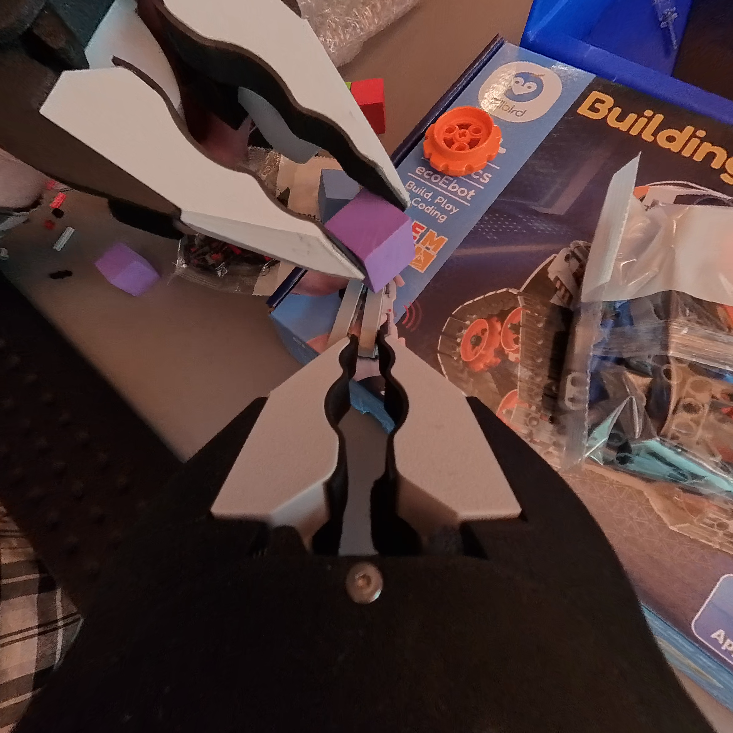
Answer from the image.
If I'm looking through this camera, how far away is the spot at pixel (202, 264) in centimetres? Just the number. 24.5
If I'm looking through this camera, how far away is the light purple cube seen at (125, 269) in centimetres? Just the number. 23.0
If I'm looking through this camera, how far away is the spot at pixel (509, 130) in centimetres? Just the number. 17.5
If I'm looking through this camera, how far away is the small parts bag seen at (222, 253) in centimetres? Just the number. 24.4
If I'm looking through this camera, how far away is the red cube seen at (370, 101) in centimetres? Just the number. 23.6
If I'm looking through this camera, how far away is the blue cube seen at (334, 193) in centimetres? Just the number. 21.6
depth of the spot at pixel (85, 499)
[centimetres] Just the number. 19.8
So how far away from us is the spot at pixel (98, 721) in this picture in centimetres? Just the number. 3.7
